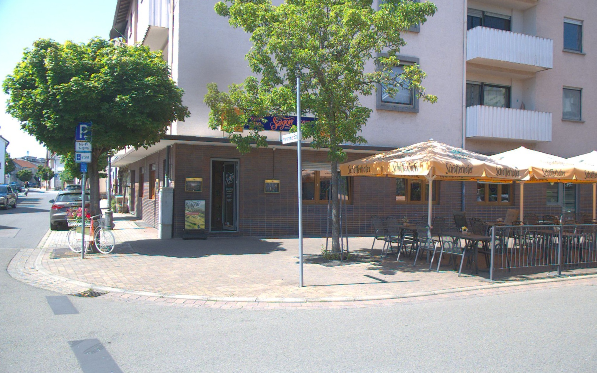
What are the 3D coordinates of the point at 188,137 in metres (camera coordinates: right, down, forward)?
(-3.15, -1.36, 14.79)

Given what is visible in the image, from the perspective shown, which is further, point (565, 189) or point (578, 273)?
point (565, 189)

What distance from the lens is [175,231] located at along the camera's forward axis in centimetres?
1540

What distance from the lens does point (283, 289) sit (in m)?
8.66

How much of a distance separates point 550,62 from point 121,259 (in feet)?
58.0

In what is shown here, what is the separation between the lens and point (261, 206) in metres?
16.5

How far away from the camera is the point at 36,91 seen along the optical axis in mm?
12100

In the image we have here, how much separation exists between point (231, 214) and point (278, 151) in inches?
144

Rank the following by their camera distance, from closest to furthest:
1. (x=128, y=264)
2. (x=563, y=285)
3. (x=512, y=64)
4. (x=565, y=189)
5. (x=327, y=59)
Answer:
1. (x=563, y=285)
2. (x=128, y=264)
3. (x=327, y=59)
4. (x=512, y=64)
5. (x=565, y=189)

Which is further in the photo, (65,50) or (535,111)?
(535,111)

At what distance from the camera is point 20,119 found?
42.2 feet

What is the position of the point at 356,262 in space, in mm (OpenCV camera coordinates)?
(1282, 1615, 11412)

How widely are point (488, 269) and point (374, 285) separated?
3244mm

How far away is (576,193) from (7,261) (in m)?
21.3

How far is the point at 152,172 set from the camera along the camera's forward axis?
21.3 m

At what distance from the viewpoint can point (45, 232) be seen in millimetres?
18825

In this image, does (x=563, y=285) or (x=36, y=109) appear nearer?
(x=563, y=285)

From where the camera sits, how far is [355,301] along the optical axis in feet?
26.3

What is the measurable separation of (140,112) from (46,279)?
423cm

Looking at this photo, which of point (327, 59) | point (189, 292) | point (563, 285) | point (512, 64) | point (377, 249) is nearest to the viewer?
point (189, 292)

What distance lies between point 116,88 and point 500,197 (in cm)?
1528

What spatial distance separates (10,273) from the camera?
10.4m

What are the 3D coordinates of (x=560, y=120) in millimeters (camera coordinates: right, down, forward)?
(11090, -2653, 21606)
